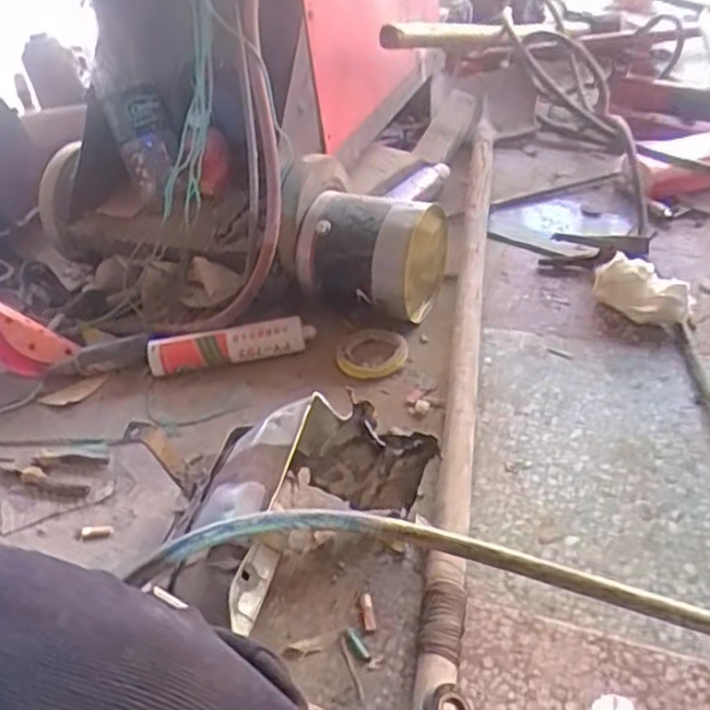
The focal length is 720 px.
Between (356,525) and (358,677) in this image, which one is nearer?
(356,525)

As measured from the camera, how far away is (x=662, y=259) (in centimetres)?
108.1

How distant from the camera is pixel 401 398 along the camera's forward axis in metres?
0.899

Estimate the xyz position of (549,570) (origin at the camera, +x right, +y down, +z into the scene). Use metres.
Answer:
(0.145, 0.161, 0.542)

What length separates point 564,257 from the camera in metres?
1.086

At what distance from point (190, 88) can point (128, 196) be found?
0.194 meters

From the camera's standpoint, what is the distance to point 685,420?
0.809m

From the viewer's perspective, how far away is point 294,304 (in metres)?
1.051

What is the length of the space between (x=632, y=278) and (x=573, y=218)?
0.914ft

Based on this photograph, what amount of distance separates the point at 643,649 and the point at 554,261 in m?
0.621

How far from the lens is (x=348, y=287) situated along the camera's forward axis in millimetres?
977

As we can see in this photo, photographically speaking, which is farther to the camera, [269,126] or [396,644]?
[269,126]

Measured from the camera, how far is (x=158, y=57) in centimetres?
107.5

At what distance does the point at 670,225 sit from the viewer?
1.162 m

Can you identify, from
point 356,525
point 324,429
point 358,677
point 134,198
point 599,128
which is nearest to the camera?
point 356,525

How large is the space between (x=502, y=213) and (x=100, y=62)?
703 mm

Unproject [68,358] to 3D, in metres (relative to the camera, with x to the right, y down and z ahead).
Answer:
(-0.398, 0.004, 1.007)

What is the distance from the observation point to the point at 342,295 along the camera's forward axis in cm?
98.9

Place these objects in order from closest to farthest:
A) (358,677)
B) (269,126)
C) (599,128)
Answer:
1. (358,677)
2. (269,126)
3. (599,128)

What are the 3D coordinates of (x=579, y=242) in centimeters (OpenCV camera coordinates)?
(32.1, -16.2, 103.7)

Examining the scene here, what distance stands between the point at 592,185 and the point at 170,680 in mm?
1240

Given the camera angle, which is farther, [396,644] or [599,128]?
[599,128]

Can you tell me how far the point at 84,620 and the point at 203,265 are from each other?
2.632 ft
